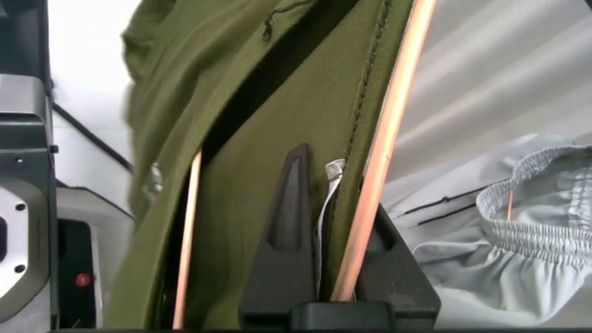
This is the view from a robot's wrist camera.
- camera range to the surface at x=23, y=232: 0.29 m
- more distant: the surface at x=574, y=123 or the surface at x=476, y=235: the surface at x=574, y=123
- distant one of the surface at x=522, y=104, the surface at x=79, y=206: the surface at x=522, y=104
